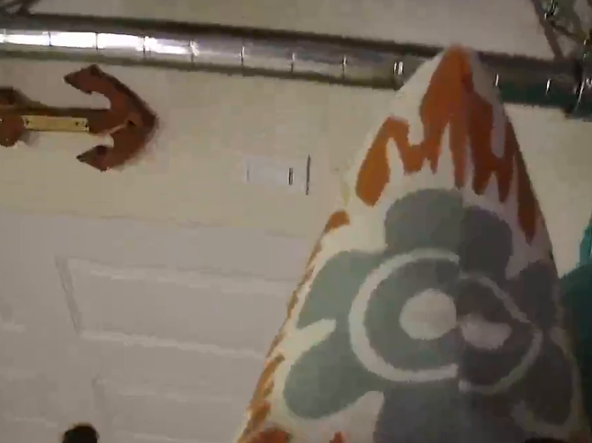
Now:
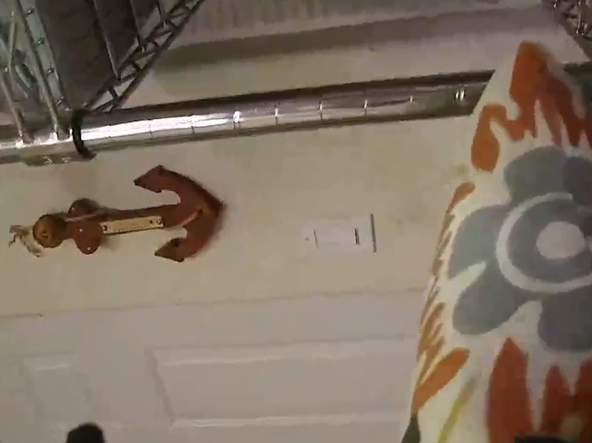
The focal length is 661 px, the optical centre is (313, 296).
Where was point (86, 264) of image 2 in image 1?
[3, 157]
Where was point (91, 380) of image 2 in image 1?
[2, 278]
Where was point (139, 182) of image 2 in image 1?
[69, 79]
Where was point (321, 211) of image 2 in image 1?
[258, 144]
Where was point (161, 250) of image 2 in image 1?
[85, 155]
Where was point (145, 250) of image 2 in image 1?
[67, 152]
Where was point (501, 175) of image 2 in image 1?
[382, 214]
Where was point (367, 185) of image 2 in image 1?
[310, 125]
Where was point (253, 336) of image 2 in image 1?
[171, 259]
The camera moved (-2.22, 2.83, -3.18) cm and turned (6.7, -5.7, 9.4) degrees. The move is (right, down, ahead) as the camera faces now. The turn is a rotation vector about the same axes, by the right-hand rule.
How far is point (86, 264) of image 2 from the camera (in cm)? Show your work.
Same point in image 1: (3, 157)
Lens distortion: too large to triangulate
Depth by eye ≈ 110.2 cm
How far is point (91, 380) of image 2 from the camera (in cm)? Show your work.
Same point in image 1: (2, 278)
Lens distortion: too large to triangulate
Depth by eye ≈ 132.5 cm
